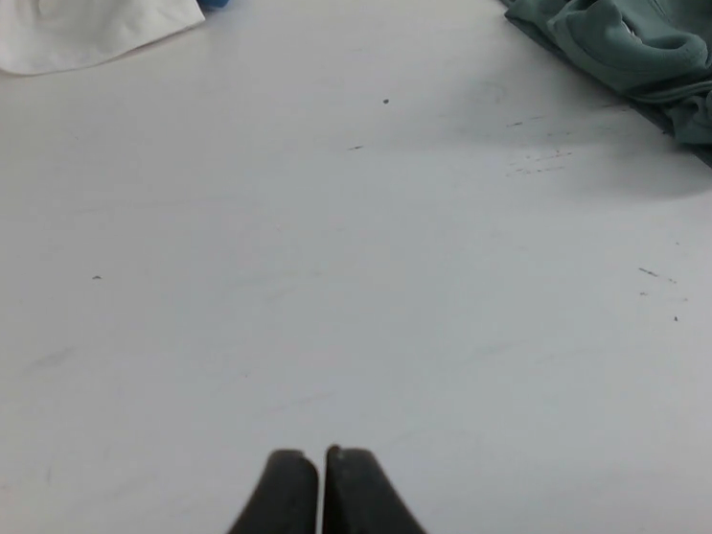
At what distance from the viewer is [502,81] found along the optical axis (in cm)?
48.6

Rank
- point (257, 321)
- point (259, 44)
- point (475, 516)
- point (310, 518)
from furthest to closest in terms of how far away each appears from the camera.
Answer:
point (259, 44), point (257, 321), point (475, 516), point (310, 518)

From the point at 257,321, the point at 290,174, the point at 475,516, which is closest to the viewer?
the point at 475,516

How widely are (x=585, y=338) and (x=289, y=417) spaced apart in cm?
11.3

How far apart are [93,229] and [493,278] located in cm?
18.1

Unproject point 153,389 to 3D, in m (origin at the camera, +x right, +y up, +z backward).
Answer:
(-0.073, -0.045, -0.310)

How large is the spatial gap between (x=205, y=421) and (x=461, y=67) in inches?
11.34

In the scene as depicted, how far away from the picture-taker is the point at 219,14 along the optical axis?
58.1cm

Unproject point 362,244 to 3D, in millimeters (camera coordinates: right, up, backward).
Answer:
(3, 9, -373)

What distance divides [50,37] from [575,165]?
1.091ft

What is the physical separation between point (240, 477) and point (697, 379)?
0.526 feet

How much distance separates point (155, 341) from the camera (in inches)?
12.98

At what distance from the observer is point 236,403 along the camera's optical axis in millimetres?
303

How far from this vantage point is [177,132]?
1.499ft

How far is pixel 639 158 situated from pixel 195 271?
21.5 centimetres

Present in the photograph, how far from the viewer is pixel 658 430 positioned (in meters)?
0.29

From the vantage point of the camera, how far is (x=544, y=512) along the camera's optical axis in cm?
26.5

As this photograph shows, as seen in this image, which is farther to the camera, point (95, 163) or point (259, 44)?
point (259, 44)

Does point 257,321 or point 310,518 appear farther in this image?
point 257,321

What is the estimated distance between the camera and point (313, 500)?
9.9cm

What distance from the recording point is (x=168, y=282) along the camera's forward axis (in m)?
0.36

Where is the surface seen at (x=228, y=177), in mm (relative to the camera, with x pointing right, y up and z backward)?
(-62, 44, -420)
